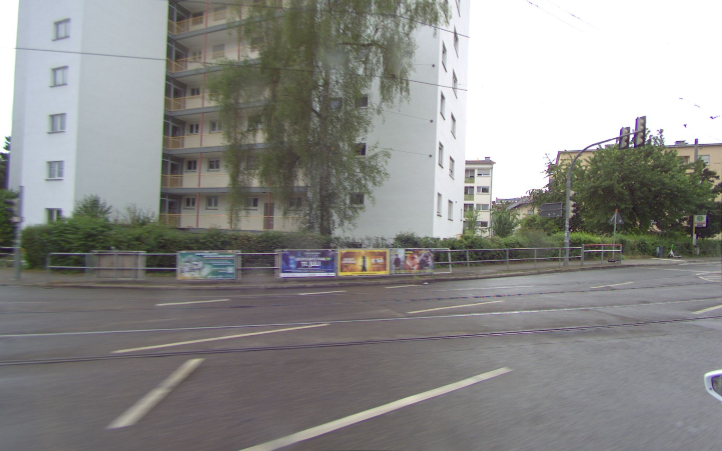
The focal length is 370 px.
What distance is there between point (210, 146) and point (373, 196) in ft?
42.3

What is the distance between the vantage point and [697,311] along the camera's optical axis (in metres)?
7.19

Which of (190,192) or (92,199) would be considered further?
(190,192)

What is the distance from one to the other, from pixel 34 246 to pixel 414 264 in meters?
16.9

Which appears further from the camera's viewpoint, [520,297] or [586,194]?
[586,194]

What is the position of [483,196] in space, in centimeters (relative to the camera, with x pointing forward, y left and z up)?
(6102, -1975, 508)

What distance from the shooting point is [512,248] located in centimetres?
1966

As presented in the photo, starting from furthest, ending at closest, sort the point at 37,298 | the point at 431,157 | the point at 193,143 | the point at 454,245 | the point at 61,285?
the point at 193,143 → the point at 431,157 → the point at 454,245 → the point at 61,285 → the point at 37,298

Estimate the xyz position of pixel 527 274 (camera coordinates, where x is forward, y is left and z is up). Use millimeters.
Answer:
(14066, -6222, -1681)

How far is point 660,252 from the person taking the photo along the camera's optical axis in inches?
1113

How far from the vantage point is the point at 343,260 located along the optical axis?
41.7ft

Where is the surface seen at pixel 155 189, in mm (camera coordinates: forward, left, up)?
(26574, 14945, 2688)

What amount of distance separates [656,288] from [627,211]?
29.3 meters

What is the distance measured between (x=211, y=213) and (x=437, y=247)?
1845cm

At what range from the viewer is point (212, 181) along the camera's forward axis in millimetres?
27631

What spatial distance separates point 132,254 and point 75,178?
44.9 feet

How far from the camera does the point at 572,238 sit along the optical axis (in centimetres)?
2248

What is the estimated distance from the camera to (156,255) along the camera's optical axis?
14.2m

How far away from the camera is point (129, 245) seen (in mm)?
14497

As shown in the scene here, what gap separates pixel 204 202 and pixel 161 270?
1514 centimetres

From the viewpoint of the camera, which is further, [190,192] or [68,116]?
[190,192]

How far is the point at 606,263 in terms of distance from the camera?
1952 cm

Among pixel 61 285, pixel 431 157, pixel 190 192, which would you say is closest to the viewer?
pixel 61 285
